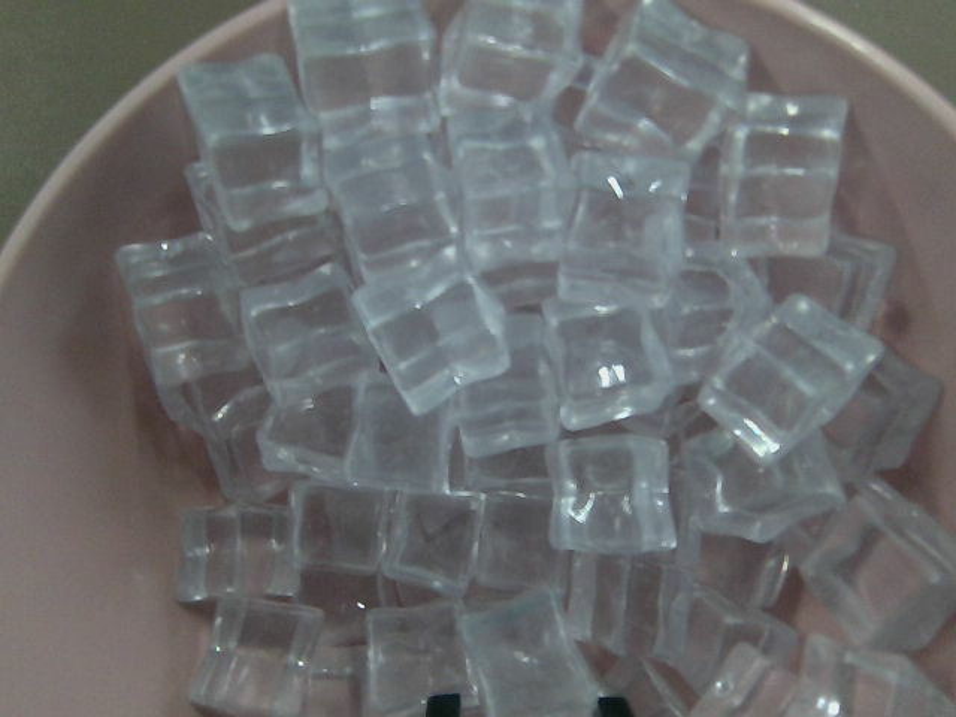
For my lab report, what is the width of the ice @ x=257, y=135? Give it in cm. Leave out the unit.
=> 2.3
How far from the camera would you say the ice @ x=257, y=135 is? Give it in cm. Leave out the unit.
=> 13.0
